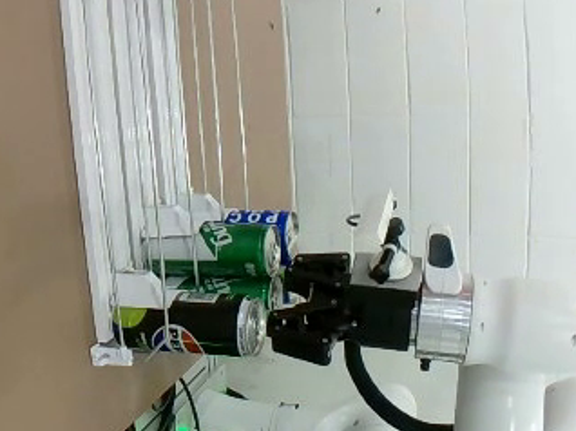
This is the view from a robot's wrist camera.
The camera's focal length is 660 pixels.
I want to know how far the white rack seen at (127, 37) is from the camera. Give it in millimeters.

Roughly 604 millimeters.

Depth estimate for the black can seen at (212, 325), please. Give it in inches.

Roughly 22.2 inches.

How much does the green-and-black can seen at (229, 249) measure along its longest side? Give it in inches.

Roughly 5.1 inches.

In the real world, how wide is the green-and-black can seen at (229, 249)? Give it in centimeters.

Roughly 5.3 centimeters.

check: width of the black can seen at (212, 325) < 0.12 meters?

Yep.

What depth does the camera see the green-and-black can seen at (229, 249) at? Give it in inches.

Roughly 24.5 inches.

